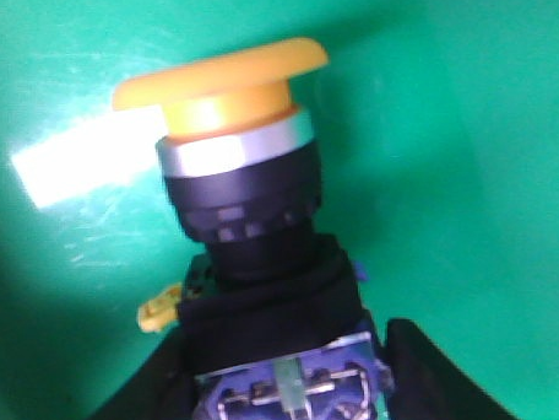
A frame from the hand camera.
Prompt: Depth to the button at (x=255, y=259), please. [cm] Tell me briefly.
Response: Its depth is about 10.6 centimetres.

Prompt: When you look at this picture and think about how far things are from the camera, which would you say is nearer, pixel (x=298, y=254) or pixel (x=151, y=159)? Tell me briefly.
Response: It looks like pixel (x=298, y=254) is nearer.

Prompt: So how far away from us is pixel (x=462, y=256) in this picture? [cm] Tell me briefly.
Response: Pixel (x=462, y=256) sits about 15.4 centimetres away.

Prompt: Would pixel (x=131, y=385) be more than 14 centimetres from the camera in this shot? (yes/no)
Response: no

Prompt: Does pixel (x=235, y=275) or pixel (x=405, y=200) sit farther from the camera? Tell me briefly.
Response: That would be pixel (x=405, y=200).

